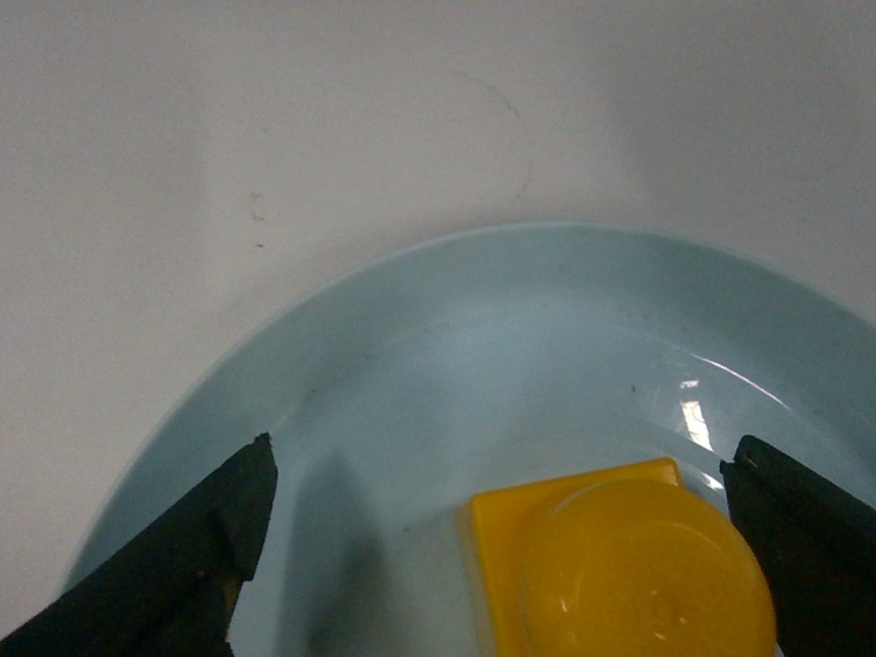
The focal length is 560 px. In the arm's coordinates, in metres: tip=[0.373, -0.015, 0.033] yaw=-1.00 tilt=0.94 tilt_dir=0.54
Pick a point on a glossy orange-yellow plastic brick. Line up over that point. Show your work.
Glossy orange-yellow plastic brick: pixel (616, 567)
Where the gripper would land: (489, 479)
Error right in the image ≈ 0.011 m
Error up in the image ≈ -0.018 m
Image right, in the arm's axes = (cos(yaw), sin(yaw)) = (cos(-1.00), sin(-1.00)) = (0.540, -0.841)
Image up, in the arm's axes = (-sin(yaw), cos(yaw)) = (0.841, 0.540)
Move = error right · image right + error up · image up = 0.011 · (0.540, -0.841) + (-0.018) · (0.841, 0.540) = (-0.009, -0.019) m
Goal = tip + move = (0.373, -0.015) + (-0.009, -0.019) = (0.364, -0.034) m
Length of the move = √((-0.009)² + (-0.019)²) = 0.021 m
Lined up already (within 0.02 m)? 0.021 ≥ 0.02, so no
